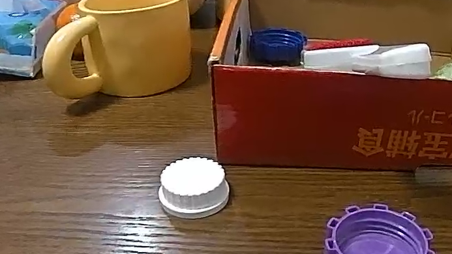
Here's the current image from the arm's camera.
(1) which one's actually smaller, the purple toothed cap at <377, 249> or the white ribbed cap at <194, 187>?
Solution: the white ribbed cap
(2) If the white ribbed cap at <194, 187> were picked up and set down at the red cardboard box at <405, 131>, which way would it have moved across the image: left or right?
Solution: right
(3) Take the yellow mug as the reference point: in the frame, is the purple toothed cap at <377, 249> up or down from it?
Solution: down
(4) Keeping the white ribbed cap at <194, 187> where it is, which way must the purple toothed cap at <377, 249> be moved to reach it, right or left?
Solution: left
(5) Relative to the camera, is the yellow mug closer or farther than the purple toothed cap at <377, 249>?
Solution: farther
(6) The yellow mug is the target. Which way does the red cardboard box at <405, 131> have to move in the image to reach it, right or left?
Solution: left
